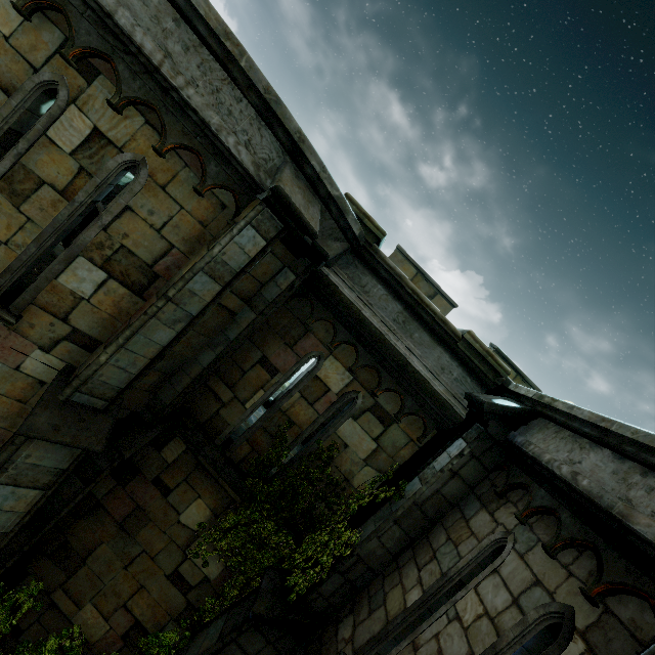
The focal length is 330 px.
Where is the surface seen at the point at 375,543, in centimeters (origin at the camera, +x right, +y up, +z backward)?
(69, -316, -478)

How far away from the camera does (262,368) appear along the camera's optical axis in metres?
5.91

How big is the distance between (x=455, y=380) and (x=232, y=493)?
444 centimetres

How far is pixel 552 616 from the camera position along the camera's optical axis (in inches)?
110

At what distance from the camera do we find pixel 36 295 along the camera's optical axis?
4.06 m

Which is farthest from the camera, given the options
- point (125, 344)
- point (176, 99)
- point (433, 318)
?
point (433, 318)

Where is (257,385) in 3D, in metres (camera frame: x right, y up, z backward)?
(-1.27, -1.04, -5.91)

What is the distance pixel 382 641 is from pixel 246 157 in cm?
601

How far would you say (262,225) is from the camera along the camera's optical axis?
14.6 feet

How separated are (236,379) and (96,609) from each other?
15.5 ft

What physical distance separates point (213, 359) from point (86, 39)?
4.17m

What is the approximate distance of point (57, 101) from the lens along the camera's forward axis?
355 cm

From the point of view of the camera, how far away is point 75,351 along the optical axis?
454 centimetres

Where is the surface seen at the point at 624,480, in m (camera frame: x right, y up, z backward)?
(2.71, -1.39, -2.98)

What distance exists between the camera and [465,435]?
510 centimetres

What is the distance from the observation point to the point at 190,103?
3.61 m

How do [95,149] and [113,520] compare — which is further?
[113,520]

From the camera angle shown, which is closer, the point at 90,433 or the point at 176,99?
the point at 176,99

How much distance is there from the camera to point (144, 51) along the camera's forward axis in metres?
3.38

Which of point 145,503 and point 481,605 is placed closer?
point 481,605

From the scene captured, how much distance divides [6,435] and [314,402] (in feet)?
14.7

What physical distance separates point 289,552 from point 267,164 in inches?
241

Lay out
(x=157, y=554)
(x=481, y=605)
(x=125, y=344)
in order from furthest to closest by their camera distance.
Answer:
(x=157, y=554)
(x=125, y=344)
(x=481, y=605)
